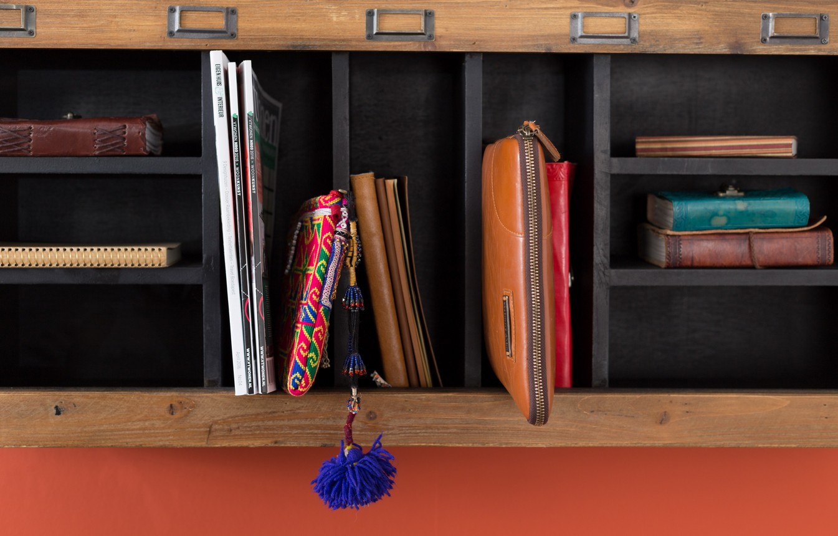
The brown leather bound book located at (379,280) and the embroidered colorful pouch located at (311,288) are 8.8 centimeters apart.
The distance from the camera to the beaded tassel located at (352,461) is 74.8 centimeters.
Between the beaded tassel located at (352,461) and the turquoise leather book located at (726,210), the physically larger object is the beaded tassel.
